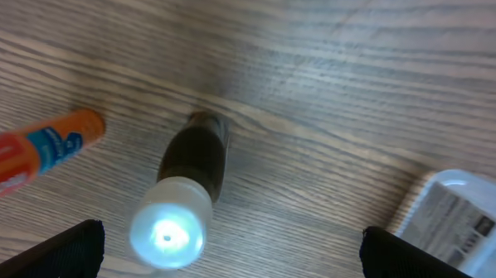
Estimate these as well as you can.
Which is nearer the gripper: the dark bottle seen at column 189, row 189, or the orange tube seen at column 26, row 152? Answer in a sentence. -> In the comparison of the dark bottle seen at column 189, row 189 and the orange tube seen at column 26, row 152, the gripper's nearest is the dark bottle.
